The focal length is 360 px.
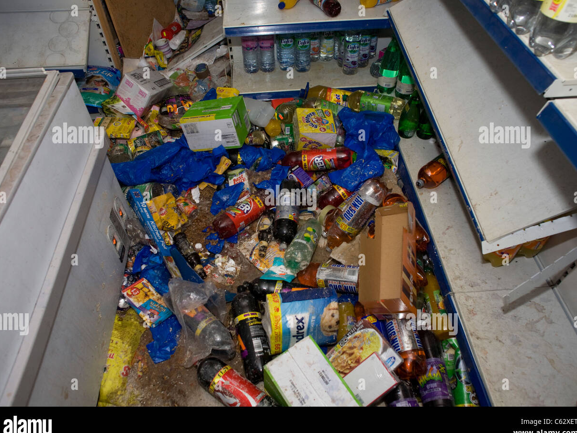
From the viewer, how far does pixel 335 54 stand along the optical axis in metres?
3.97

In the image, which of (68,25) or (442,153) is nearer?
(442,153)

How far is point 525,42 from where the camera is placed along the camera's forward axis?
1356mm

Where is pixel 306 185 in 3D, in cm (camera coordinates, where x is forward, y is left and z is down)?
(304, -15, -26)

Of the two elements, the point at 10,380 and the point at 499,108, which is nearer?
the point at 10,380

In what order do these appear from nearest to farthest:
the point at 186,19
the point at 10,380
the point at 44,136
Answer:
the point at 10,380, the point at 44,136, the point at 186,19

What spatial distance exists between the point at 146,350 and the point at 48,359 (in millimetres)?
791

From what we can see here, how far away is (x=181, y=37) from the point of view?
4434 mm

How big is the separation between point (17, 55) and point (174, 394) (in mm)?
3589

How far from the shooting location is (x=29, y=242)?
1592 mm

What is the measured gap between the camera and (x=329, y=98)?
3534mm

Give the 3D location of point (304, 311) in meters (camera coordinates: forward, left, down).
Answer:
(2.08, -0.09, 0.55)

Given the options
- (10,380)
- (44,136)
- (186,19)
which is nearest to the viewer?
(10,380)

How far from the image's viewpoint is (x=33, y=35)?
3.62 meters

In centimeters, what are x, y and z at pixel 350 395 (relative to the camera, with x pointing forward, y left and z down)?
(167, -29, 83)

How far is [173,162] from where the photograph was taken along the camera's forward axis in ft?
10.6

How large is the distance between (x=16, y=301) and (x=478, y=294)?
229 centimetres

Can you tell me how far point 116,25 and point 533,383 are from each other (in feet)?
15.4

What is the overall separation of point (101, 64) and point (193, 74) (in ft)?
3.16

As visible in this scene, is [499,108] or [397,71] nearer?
[499,108]

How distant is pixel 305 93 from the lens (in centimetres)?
361

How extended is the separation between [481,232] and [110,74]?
3874 millimetres

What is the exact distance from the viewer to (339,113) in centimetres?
333
